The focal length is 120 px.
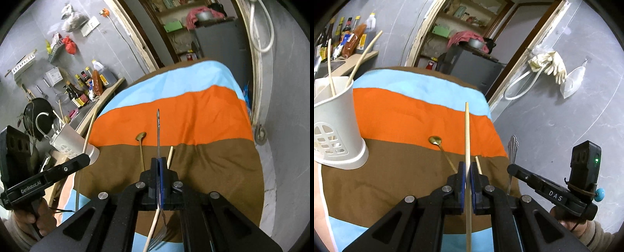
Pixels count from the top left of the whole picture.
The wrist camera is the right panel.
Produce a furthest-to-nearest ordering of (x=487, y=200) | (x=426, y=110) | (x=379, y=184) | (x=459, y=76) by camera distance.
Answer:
(x=459, y=76), (x=426, y=110), (x=379, y=184), (x=487, y=200)

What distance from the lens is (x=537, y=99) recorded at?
0.712 metres

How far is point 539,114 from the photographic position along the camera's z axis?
2.276ft

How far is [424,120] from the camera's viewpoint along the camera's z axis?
0.266 m

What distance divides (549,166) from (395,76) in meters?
0.862

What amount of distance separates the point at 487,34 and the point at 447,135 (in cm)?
195.1

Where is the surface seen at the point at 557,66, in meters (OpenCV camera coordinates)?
(0.554, -0.419, 0.477)

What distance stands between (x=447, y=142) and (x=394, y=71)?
0.331 meters

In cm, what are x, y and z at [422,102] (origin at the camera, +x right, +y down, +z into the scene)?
(-12.3, -9.0, 30.0)

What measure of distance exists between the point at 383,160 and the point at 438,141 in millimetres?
120

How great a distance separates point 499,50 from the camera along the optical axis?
1238 millimetres

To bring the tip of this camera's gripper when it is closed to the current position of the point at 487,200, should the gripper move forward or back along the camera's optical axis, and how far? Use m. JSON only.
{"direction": "back", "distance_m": 0.060}

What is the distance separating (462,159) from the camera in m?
0.250

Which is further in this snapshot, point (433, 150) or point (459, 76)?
point (459, 76)

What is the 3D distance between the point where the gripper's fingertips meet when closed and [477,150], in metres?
0.160

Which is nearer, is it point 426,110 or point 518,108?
point 426,110

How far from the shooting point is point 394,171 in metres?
0.160

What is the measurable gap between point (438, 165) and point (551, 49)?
938 mm

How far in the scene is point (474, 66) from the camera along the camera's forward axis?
1.011 meters

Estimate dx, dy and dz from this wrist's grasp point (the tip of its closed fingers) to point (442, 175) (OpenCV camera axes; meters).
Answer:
(-0.044, 0.037, 0.070)

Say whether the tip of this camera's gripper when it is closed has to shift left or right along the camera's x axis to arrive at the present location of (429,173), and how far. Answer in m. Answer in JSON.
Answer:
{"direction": "left", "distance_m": 0.064}

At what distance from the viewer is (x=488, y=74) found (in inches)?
44.59

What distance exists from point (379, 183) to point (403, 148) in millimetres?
81

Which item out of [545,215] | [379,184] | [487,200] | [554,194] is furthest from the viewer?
[379,184]

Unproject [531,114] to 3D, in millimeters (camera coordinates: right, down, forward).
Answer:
(456, -146, 751)

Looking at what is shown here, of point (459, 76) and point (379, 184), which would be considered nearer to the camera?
point (379, 184)

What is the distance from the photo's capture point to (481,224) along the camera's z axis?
0.162 meters
